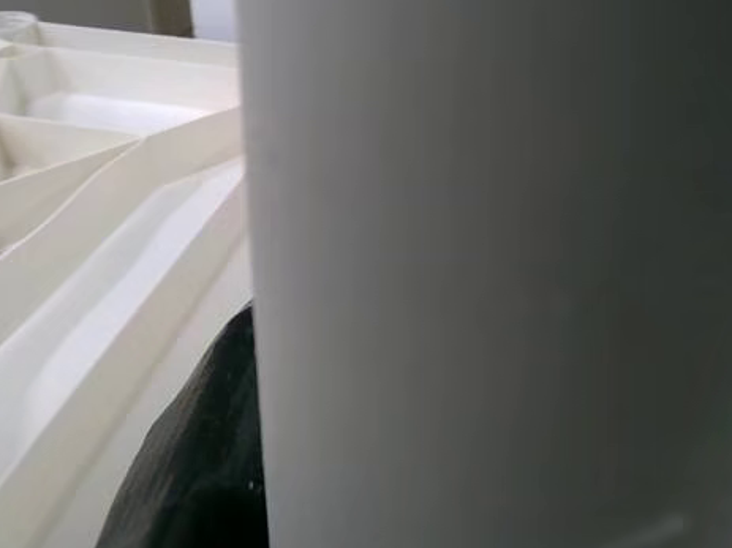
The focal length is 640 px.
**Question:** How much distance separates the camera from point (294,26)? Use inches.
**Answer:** About 2.1in

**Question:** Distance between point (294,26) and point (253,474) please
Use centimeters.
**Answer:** About 4.5cm

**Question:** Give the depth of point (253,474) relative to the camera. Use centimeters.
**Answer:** About 6.8cm

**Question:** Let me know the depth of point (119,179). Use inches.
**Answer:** About 13.3in

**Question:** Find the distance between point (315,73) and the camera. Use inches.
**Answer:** About 2.1in

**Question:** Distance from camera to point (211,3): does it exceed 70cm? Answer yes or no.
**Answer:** No

